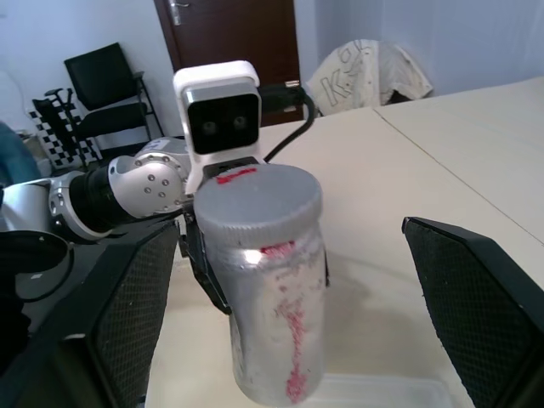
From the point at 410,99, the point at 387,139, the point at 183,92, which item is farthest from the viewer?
the point at 410,99

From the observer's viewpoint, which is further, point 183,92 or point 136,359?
point 183,92

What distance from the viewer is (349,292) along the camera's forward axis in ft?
1.060

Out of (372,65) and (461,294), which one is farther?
(372,65)

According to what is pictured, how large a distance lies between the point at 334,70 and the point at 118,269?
153.5cm

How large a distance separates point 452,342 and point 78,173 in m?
0.304

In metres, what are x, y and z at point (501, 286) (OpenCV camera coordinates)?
(0.044, 0.016, 0.063)

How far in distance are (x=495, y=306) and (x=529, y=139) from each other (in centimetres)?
59.1

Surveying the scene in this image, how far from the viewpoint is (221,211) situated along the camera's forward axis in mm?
126

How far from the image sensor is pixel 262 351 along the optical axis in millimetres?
149

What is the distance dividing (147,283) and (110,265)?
1.1 cm

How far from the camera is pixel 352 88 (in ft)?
4.596

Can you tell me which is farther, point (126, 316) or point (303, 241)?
point (303, 241)

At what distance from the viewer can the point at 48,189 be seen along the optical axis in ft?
0.968

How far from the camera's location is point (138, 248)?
7.5 centimetres

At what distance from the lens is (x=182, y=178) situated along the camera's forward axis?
0.915 ft

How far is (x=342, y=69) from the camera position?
4.670 ft

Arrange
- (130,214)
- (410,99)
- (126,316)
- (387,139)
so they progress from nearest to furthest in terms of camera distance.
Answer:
1. (126,316)
2. (130,214)
3. (387,139)
4. (410,99)

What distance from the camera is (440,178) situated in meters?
0.463

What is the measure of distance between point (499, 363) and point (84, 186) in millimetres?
296

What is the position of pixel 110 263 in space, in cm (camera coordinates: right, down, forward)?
(-3.3, 1.3, 7.1)

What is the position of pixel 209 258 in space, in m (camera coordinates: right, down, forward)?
(-0.024, 0.024, 0.139)

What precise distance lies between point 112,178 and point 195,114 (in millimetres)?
131
